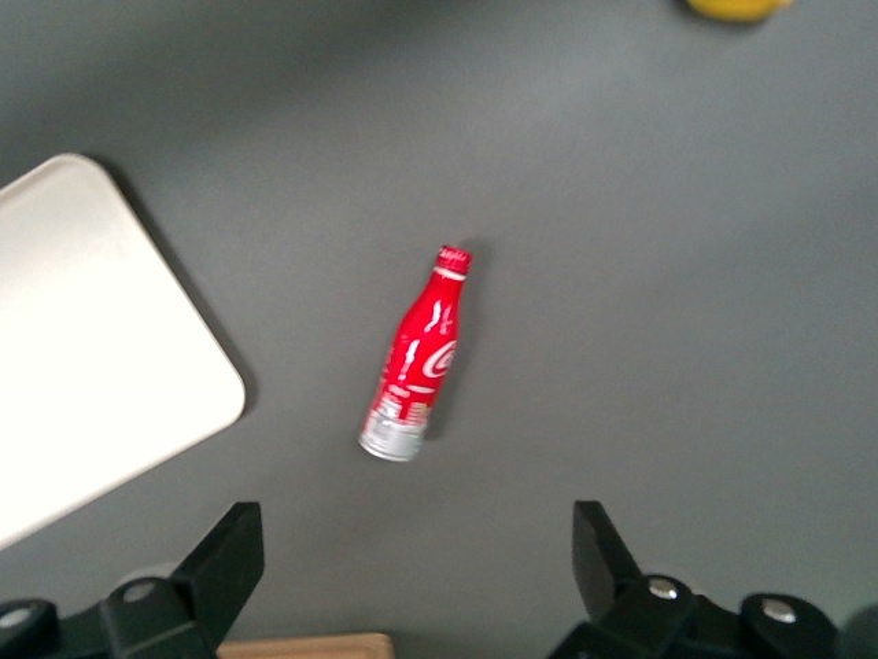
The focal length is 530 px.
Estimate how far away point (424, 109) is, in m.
0.435
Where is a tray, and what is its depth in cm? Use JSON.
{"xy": [96, 345], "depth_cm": 48.2}
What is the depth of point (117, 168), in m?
0.450
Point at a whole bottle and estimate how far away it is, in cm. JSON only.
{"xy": [417, 356], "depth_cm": 41.9}
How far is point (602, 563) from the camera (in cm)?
10.9
